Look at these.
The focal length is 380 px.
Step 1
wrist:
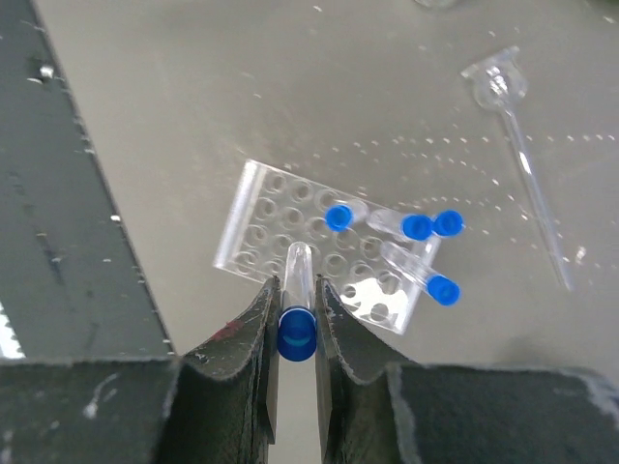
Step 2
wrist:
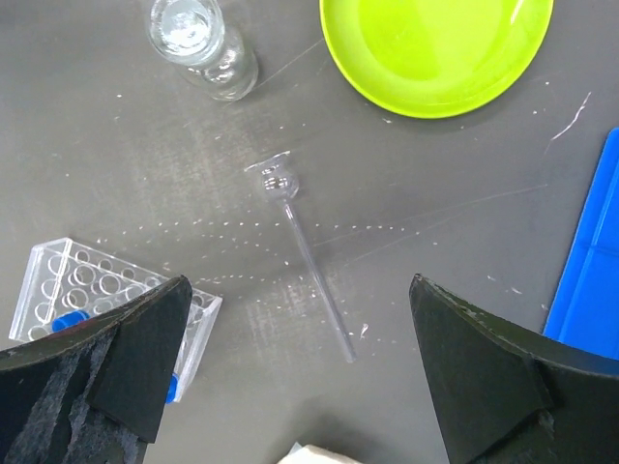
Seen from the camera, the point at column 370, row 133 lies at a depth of 27.7 cm.
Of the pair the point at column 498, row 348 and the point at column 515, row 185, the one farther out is the point at column 515, row 185.
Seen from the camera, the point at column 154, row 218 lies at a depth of 29.2 cm.
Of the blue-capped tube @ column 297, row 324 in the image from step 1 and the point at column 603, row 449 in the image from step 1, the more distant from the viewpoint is the blue-capped tube @ column 297, row 324 in the image from step 1.
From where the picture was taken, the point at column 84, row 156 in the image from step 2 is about 28.5 cm away.
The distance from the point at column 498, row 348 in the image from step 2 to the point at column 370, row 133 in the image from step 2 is 21.8 cm.
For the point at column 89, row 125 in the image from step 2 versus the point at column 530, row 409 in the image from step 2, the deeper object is the point at column 89, row 125 in the image from step 2.
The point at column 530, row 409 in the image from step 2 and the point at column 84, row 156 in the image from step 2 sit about 31.5 cm from each other.
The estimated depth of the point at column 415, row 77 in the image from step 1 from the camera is 26.4 cm.
